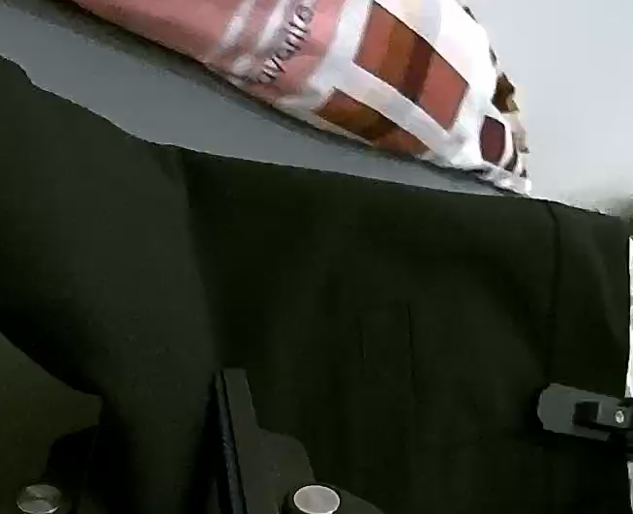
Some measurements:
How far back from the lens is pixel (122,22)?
About 30.8 centimeters.
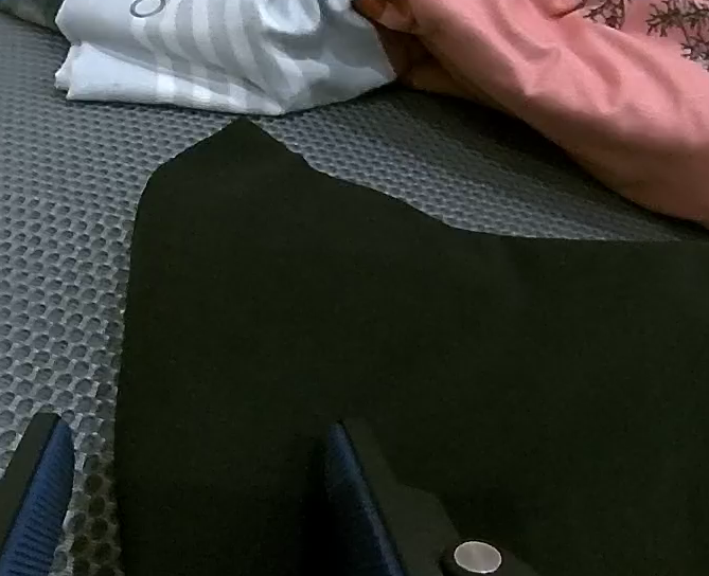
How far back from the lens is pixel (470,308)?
About 16.1 centimeters.
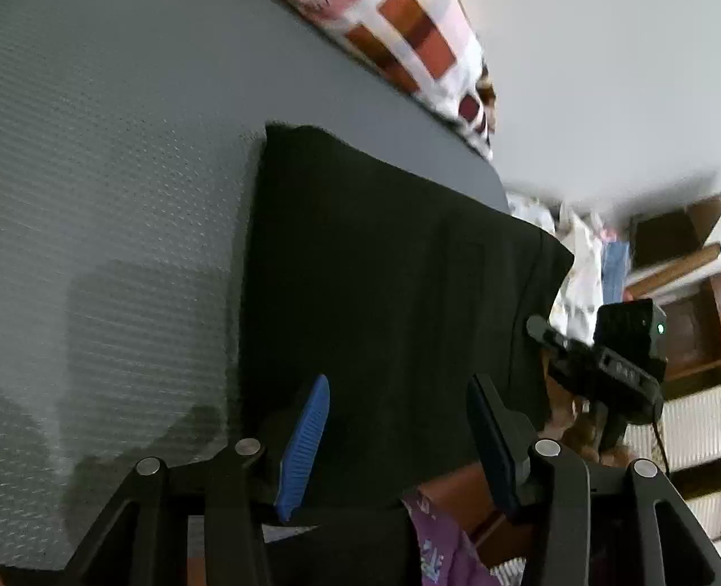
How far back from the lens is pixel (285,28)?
About 27.2 centimeters.
